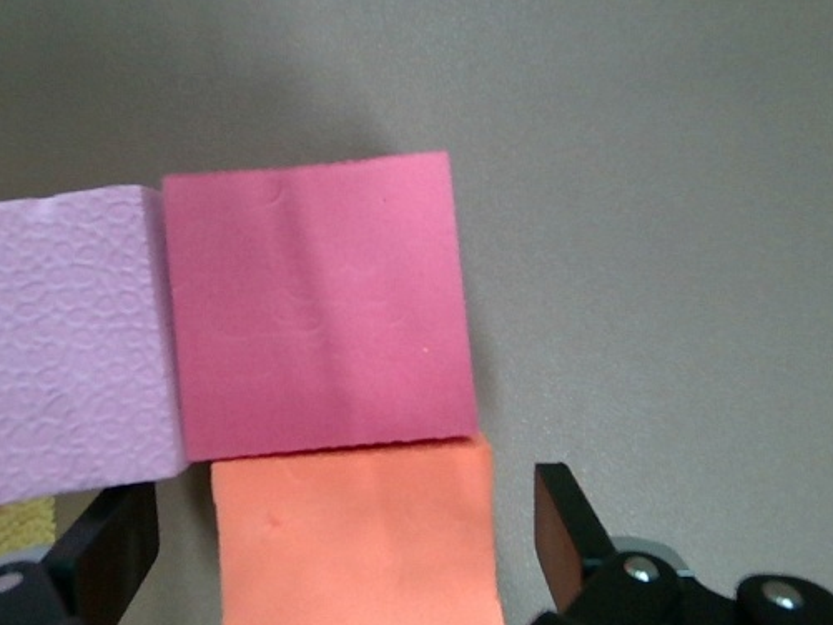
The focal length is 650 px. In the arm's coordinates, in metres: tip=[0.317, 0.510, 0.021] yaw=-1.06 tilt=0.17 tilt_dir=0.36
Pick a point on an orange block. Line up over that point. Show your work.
Orange block: at (353, 514)
Where the gripper would land: (347, 474)
Gap right in the picture ~ 0.003 m
Gap up in the picture ~ 0.003 m
Picture right, in the arm's axes = (cos(yaw), sin(yaw)) = (cos(-1.06), sin(-1.06)) = (0.489, -0.872)
Picture up, in the arm's axes = (-sin(yaw), cos(yaw)) = (0.872, 0.489)
Move = gap right * picture right + gap up * picture up = 0.003 * (0.489, -0.872) + 0.003 * (0.872, 0.489) = (0.004, -0.001) m
New position = tip + move = (0.317, 0.510) + (0.004, -0.001) = (0.321, 0.509) m
Length of the move = sqrt(0.004**2 + (-0.001)**2) = 0.004 m
Lined up before moving (within 0.02 m)? 0.004 < 0.02, so yes
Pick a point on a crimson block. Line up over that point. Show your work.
Crimson block: at (313, 305)
Where the gripper would land: (347, 474)
Gap right in the picture ~ -0.005 m
Gap up in the picture ~ 0.045 m
Picture right, in the arm's axes = (cos(yaw), sin(yaw)) = (cos(-1.06), sin(-1.06)) = (0.489, -0.872)
Picture up, in the arm's axes = (-sin(yaw), cos(yaw)) = (0.872, 0.489)
Move = gap right * picture right + gap up * picture up = -0.005 * (0.489, -0.872) + 0.045 * (0.872, 0.489) = (0.037, 0.026) m
New position = tip + move = (0.317, 0.510) + (0.037, 0.026) = (0.354, 0.536) m
Length of the move = sqrt(0.037**2 + 0.026**2) = 0.045 m
Lined up before moving (within 0.02 m)? 0.045 >= 0.02, so no
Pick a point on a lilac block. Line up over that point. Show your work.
Lilac block: at (14, 373)
Where the gripper would land: (347, 474)
Gap right in the picture ~ -0.060 m
Gap up in the picture ~ 0.034 m
Picture right, in the arm's axes = (cos(yaw), sin(yaw)) = (cos(-1.06), sin(-1.06)) = (0.489, -0.872)
Picture up, in the arm's axes = (-sin(yaw), cos(yaw)) = (0.872, 0.489)
Move = gap right * picture right + gap up * picture up = -0.060 * (0.489, -0.872) + 0.034 * (0.872, 0.489) = (0.000, 0.069) m
New position = tip + move = (0.317, 0.510) + (0.000, 0.069) = (0.317, 0.579) m
Length of the move = sqrt(0.000**2 + 0.069**2) = 0.069 m
Lined up before moving (within 0.02 m)? 0.069 >= 0.02, so no
